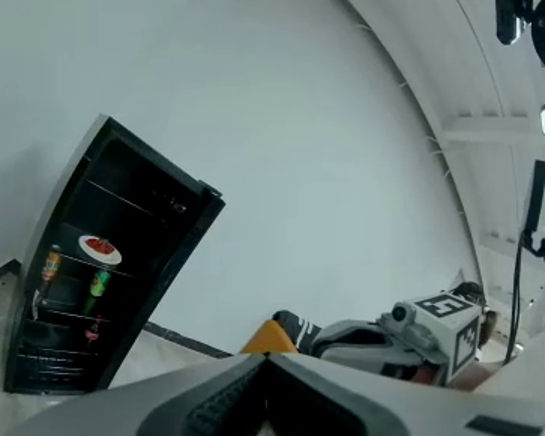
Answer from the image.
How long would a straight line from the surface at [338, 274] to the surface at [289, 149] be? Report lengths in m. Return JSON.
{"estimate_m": 1.07}
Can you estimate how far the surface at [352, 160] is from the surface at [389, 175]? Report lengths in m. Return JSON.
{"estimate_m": 0.46}
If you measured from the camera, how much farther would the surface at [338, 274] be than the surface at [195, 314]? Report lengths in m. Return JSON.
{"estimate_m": 0.41}
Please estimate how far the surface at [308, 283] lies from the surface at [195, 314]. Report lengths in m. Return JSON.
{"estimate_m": 0.86}
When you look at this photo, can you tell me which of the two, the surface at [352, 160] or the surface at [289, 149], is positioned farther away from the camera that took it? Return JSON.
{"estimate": "surface at [352, 160]"}
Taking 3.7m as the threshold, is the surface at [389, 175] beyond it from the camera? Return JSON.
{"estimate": false}
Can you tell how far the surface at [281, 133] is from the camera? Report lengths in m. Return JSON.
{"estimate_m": 1.36}
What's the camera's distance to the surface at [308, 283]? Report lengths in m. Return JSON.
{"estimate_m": 1.69}
